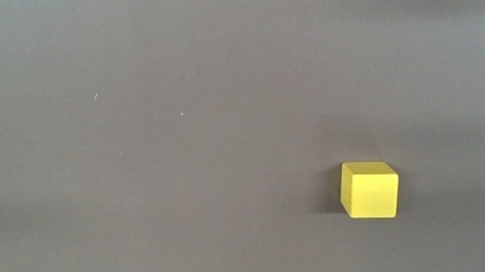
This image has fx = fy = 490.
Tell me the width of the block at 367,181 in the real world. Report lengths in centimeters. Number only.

6.0

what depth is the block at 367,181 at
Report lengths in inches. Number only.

20.5

